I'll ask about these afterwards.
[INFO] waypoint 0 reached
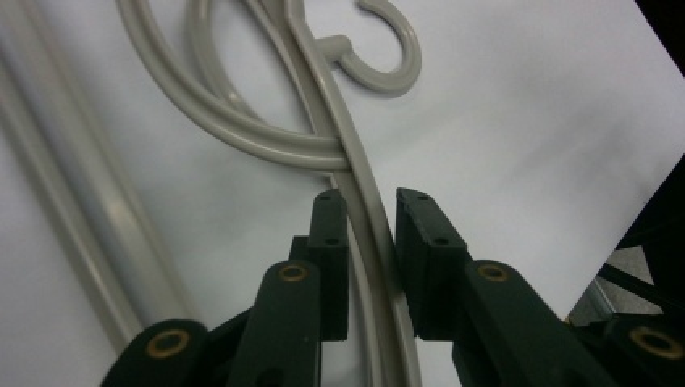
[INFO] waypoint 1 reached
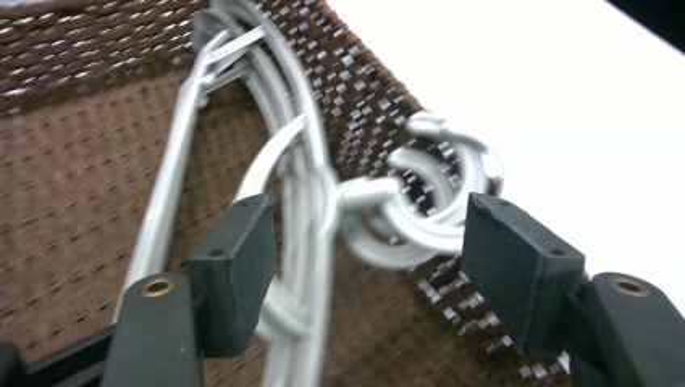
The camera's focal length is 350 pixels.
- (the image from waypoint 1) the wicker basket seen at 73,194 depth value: 23.6 cm
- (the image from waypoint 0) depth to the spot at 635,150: 31.0 cm
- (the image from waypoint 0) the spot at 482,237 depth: 20.7 cm
